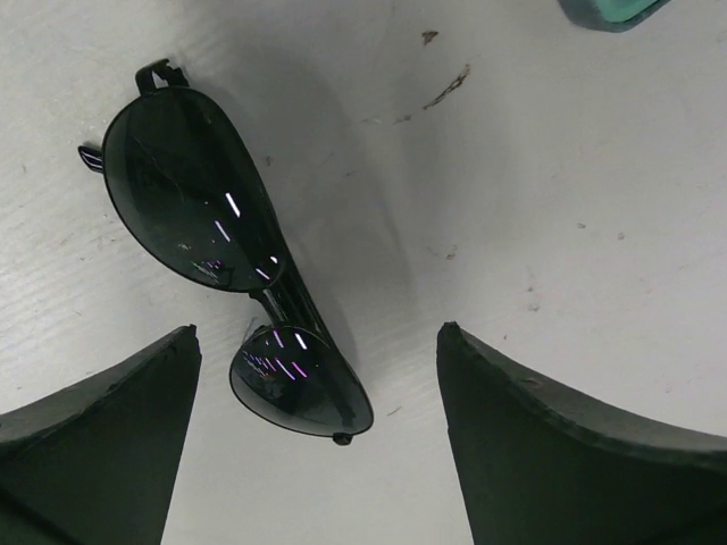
distance from camera to pixel column 197, row 292 = 170 millimeters
distance from camera to pixel column 128, row 251 = 160 millimeters
distance from camera to pixel column 615, row 147 = 170 millimeters
distance from camera to pixel column 167, row 47 = 135 millimeters
distance from camera to pixel column 300, row 210 = 163 millimeters
distance from camera to pixel column 724, row 304 = 206 millimeters
